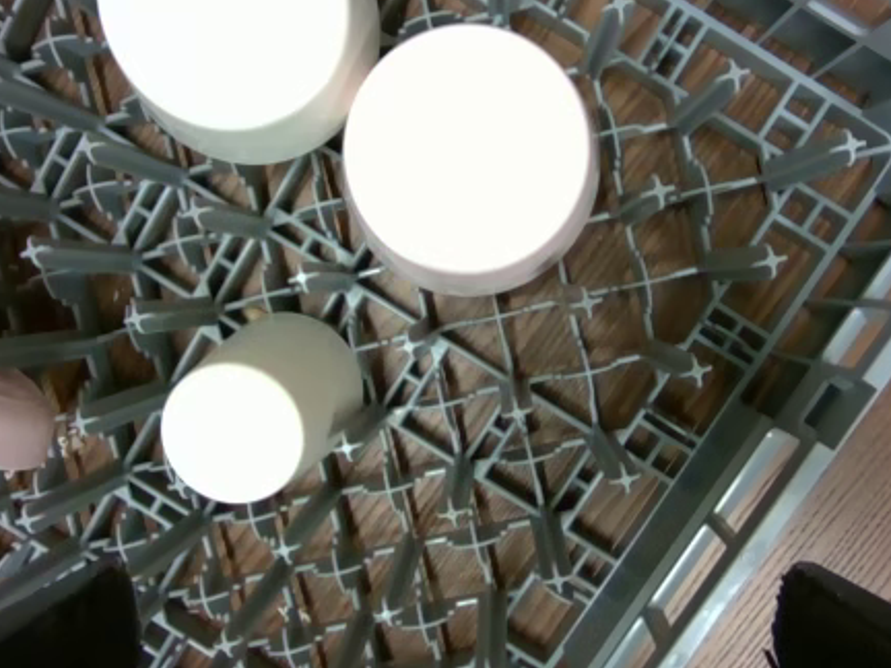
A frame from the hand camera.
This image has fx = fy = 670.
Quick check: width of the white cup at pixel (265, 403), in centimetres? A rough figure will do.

That'd be about 6cm.

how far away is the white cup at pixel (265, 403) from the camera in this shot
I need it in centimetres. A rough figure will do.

Its depth is about 26cm.

